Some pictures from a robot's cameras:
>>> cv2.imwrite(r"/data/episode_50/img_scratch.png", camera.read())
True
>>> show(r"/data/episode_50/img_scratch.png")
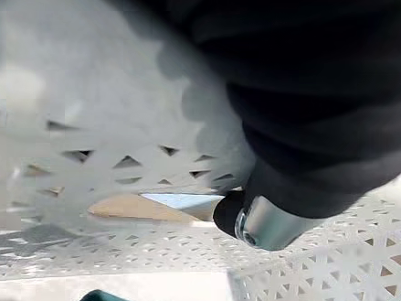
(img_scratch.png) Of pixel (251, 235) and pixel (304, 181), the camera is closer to pixel (304, 181).
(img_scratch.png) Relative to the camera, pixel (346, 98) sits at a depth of 5.0 centimetres.
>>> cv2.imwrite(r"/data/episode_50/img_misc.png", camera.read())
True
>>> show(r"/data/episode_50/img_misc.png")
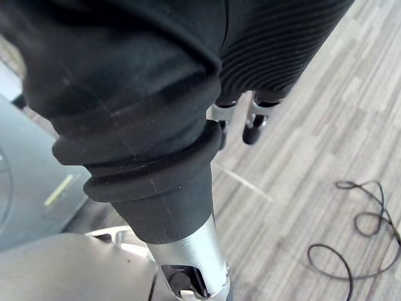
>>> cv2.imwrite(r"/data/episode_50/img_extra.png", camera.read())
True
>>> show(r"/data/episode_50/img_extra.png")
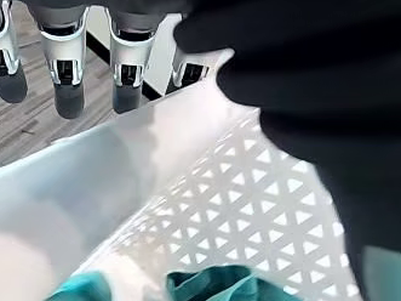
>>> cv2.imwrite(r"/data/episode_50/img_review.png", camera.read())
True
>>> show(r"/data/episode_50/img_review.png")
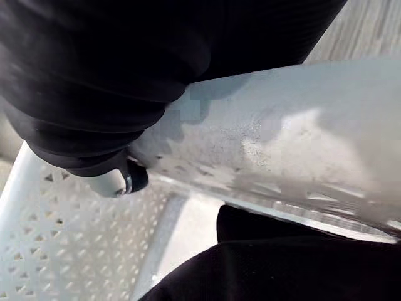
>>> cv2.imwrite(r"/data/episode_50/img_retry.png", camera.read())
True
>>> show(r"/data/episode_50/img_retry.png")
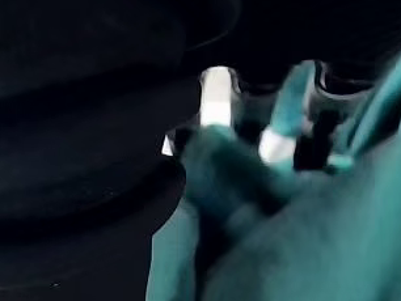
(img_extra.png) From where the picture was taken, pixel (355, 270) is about 8.1 centimetres away.
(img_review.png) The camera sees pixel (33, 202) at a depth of 10.4 centimetres.
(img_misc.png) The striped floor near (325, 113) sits 70.8 centimetres from the camera.
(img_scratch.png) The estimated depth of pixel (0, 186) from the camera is 6.5 centimetres.
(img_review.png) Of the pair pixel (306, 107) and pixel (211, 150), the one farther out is pixel (211, 150).
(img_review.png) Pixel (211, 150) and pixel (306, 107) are 3.1 centimetres apart.
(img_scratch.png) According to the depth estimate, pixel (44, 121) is 5.3 centimetres from the camera.
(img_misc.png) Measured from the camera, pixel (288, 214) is 57.9 centimetres away.
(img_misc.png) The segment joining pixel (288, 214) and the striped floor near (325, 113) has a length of 41.7 centimetres.
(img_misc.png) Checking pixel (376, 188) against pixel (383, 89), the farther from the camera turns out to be pixel (383, 89).
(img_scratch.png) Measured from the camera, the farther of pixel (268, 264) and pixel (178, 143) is pixel (268, 264).
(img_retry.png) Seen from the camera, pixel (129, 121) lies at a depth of 6.1 centimetres.
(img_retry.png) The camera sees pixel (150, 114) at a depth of 6.4 centimetres.
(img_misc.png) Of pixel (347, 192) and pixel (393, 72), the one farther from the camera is pixel (393, 72).
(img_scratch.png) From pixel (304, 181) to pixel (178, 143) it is 3.2 centimetres.
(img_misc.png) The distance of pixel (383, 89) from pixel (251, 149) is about 60.0 centimetres.
